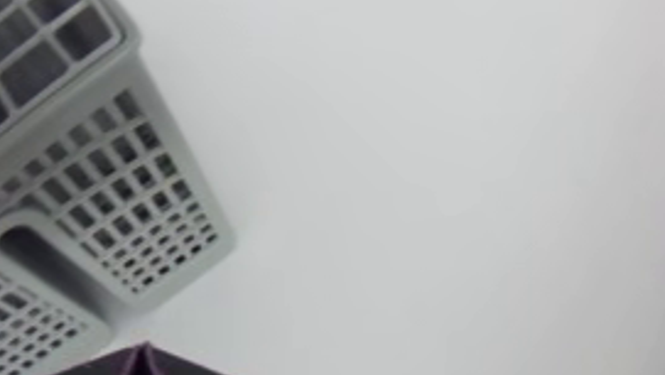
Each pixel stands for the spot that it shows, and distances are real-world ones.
- Determine the distance from pixel (251, 172) to pixel (263, 101). Reply in plain English.
- Roughly 3.8 cm.
- If I drew a straight line from pixel (597, 111) to pixel (462, 268), how long would it be? Reply in plain English.
- Straight line: 10.3 cm.
- How far off is pixel (268, 50) from pixel (256, 79)? Reply in plain English.
- Roughly 1.9 cm in a straight line.
- Need depth of pixel (89, 314) from the camera. Reply in plain English.
- Roughly 18.2 cm.
